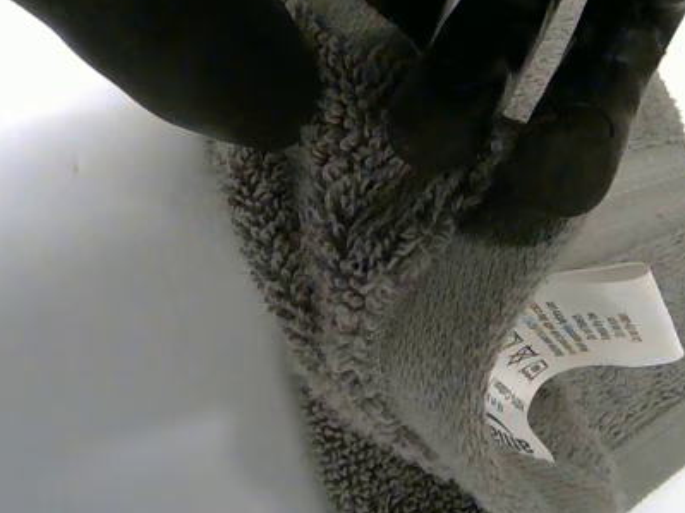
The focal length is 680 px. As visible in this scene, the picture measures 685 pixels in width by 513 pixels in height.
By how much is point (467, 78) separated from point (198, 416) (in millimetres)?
95

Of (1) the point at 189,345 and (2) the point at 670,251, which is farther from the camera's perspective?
(2) the point at 670,251

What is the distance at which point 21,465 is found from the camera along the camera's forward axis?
134 mm

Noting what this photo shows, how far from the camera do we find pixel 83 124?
162mm

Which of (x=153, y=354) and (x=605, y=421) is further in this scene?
(x=605, y=421)

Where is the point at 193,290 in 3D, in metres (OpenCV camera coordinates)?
(-0.035, 0.008, 0.162)

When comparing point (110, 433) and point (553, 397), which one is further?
point (553, 397)

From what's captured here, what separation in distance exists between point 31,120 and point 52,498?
8.4cm

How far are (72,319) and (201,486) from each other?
0.046m

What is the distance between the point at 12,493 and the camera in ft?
0.435

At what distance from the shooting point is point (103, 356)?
0.486 ft

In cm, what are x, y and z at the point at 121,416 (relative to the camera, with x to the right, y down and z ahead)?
(-4.7, 3.4, 14.6)

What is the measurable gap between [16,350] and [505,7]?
116 mm

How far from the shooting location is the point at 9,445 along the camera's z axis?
13.5 centimetres

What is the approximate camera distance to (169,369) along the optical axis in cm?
15.4

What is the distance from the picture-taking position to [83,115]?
163mm

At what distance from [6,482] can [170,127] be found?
8.9 centimetres

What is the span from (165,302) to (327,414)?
0.046m

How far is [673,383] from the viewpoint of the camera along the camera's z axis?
23.2 centimetres

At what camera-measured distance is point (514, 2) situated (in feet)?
0.363

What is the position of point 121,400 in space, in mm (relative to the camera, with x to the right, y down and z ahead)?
(-47, 31, 147)
